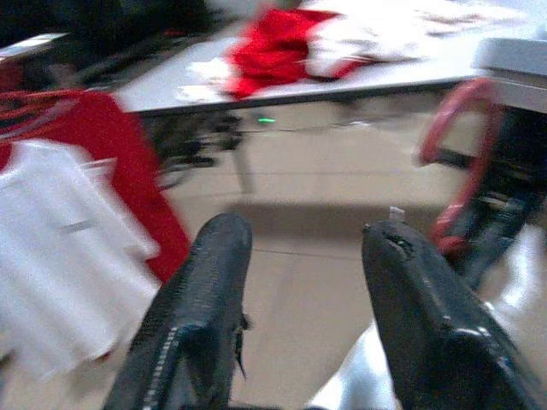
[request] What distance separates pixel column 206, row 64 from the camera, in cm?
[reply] Approx. 81.7 cm.
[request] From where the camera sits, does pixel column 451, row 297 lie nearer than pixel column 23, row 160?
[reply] Yes.
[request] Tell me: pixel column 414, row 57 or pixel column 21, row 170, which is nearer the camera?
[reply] Pixel column 21, row 170.
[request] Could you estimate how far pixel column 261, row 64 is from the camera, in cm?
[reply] Approx. 74.0 cm.
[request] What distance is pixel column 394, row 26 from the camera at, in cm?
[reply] Approx. 69.2 cm.
